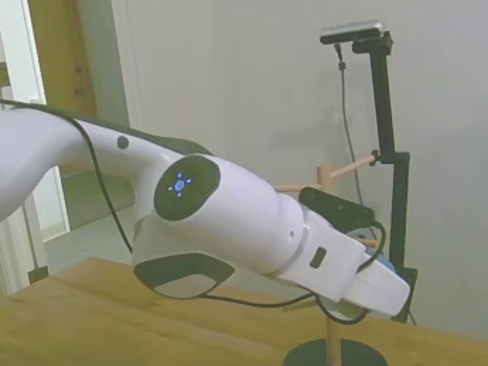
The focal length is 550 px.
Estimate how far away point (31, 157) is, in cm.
44.4
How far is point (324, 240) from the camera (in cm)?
53.9
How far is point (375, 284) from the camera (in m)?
0.531
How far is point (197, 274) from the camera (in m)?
0.513
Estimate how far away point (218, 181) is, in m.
0.485
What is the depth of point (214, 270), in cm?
51.2
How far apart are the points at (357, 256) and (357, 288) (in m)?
0.034
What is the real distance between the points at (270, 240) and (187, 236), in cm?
8.3
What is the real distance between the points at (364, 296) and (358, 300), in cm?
0.7
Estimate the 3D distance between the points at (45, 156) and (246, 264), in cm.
21.8
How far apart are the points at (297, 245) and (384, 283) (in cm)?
9.0
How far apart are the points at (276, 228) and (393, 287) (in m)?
0.134
